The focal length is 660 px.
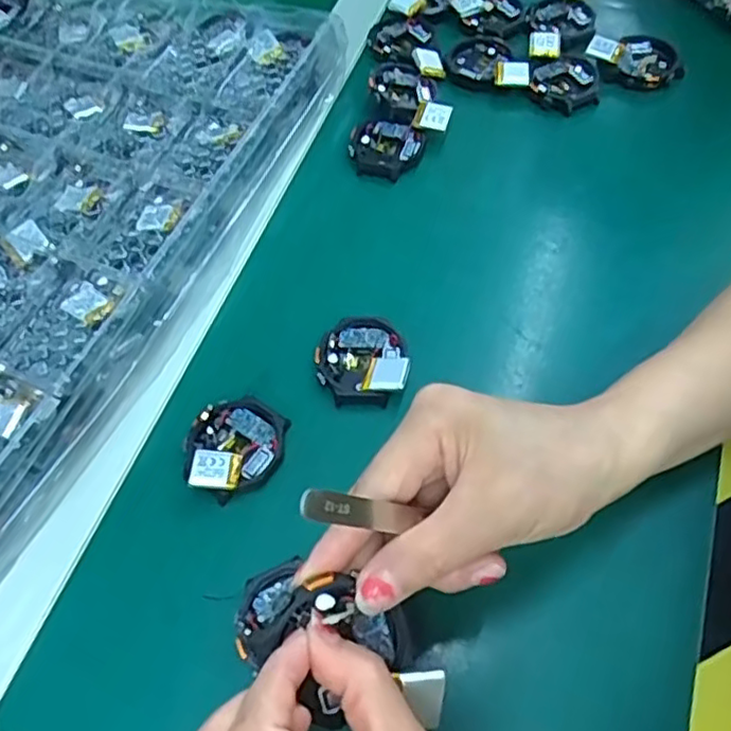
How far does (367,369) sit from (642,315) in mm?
161

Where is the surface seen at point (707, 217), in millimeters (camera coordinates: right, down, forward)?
(212, -92, 410)

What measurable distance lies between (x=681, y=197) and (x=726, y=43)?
16.1 centimetres

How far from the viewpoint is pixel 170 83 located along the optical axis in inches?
17.39

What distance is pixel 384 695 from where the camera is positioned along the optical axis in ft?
0.67

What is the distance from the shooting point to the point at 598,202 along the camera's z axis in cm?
42.5

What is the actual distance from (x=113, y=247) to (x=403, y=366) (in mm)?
177

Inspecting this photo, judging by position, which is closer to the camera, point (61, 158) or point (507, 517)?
point (507, 517)

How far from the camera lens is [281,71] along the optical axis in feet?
1.40

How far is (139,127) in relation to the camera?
1.407 ft

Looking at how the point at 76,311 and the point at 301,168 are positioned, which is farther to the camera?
the point at 301,168

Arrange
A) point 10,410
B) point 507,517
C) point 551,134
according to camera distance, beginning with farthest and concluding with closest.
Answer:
point 551,134, point 10,410, point 507,517

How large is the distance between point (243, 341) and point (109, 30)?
0.27m

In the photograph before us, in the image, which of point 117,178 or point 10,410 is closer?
point 10,410

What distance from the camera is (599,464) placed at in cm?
23.4

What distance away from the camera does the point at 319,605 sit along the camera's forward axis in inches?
8.88

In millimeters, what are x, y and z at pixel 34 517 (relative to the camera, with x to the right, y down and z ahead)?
(-161, 74, 321)

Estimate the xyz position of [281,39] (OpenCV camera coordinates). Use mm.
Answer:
(-58, -226, 458)

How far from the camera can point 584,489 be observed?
0.23m

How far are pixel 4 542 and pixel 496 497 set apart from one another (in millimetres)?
236

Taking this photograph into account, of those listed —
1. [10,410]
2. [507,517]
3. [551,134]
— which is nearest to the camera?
[507,517]

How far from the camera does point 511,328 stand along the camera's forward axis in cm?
37.8

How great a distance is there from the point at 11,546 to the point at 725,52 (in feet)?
1.84
